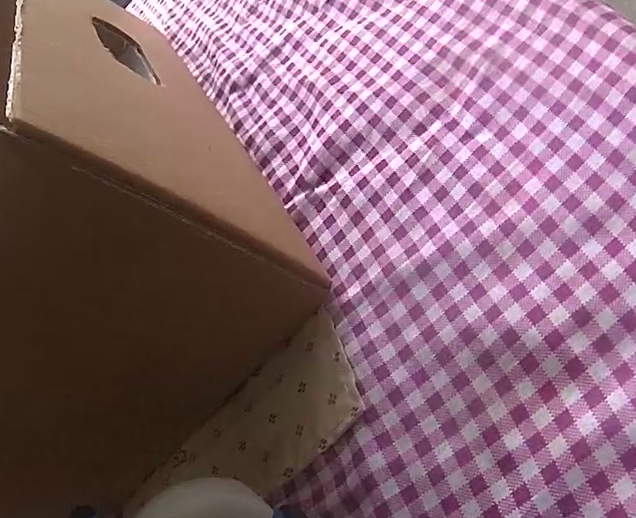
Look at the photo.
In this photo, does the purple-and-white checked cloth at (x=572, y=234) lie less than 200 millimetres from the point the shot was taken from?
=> yes
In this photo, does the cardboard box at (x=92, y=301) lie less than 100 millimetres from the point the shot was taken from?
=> no
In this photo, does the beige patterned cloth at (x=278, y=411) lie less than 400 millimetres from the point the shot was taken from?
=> yes
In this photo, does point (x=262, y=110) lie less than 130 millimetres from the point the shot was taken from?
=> no
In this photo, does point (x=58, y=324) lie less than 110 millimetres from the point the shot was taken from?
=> no
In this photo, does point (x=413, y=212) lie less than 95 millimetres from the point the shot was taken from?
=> no
